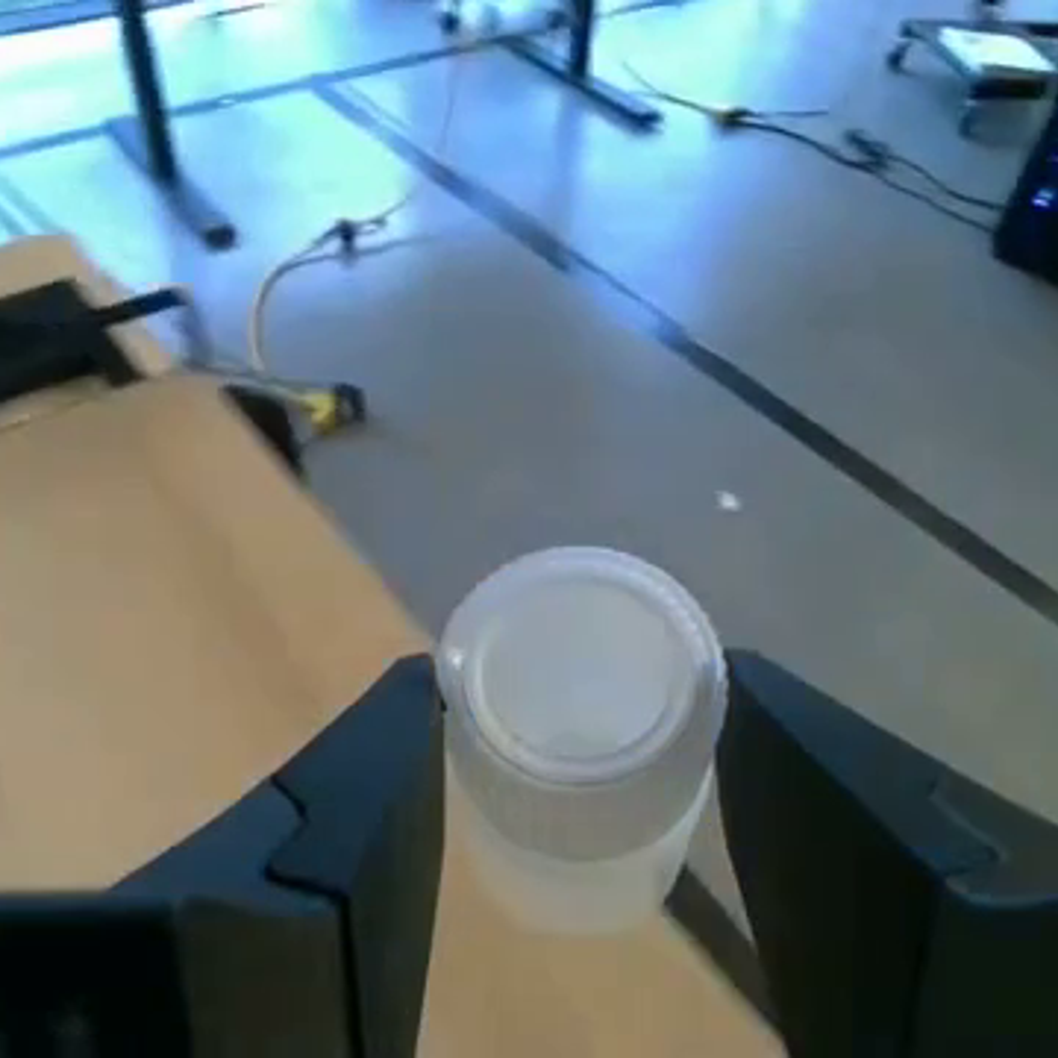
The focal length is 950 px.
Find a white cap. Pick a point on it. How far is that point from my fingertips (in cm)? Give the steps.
Where the fingertips would meet: pixel (586, 691), depth ~ 10.9 cm
White cap: pixel (577, 648), depth ~ 10.0 cm
Ahead = object depth - fingertip depth = 10.0 - 10.9 = -0.9 cm
Right of the fingertips ~ -0.2 cm
Down from the fingertips ~ -0.6 cm
Distance = sqrt(ahead**2 + right**2 + down**2) = sqrt((-0.9)**2 + (-0.2)**2 + (-0.6)**2) = 1.1 cm
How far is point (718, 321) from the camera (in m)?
2.248
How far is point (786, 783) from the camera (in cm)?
8.0
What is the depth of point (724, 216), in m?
2.612
